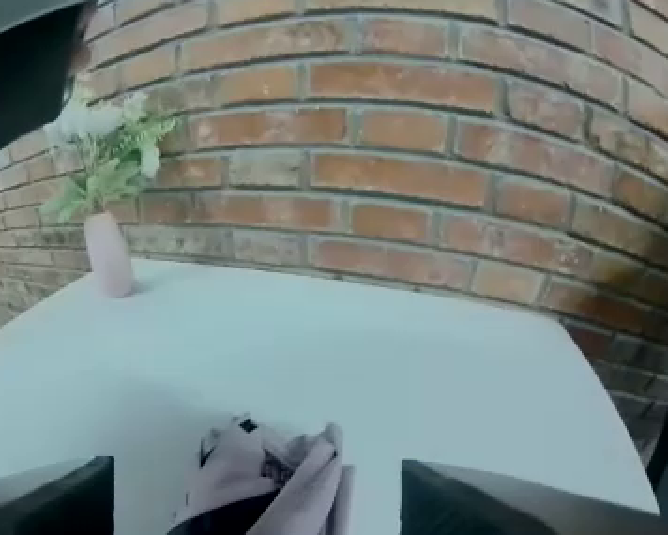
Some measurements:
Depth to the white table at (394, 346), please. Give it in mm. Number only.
310
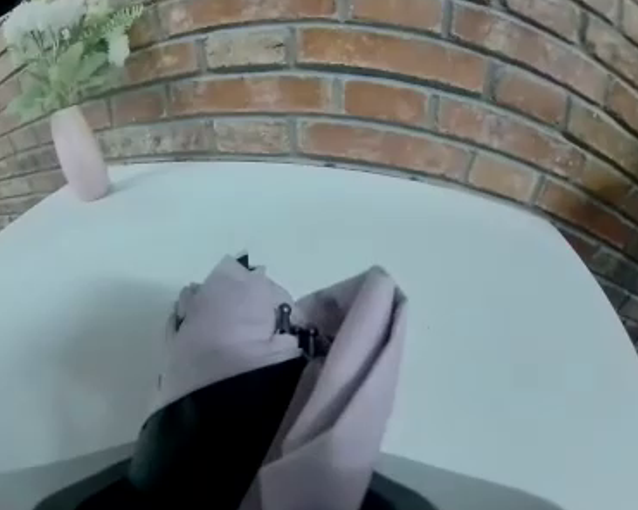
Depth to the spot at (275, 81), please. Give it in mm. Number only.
320
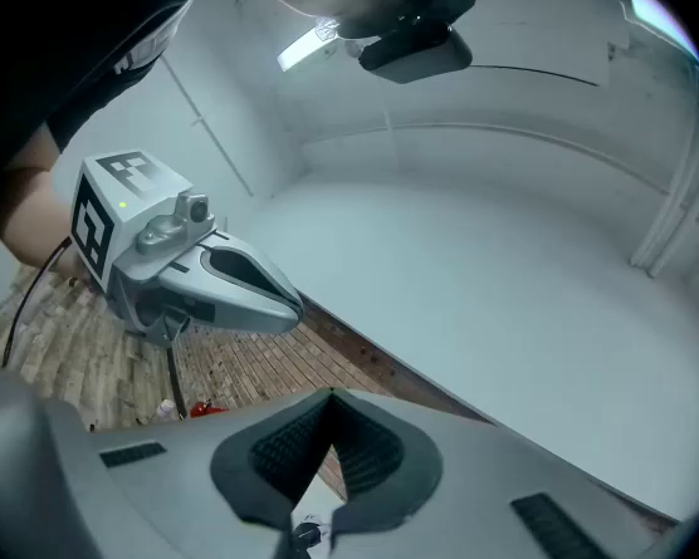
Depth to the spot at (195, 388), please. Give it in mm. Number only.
1065
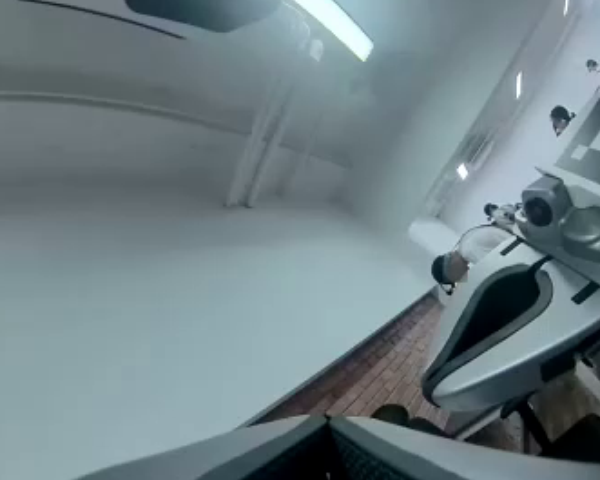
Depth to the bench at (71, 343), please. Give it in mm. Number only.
692
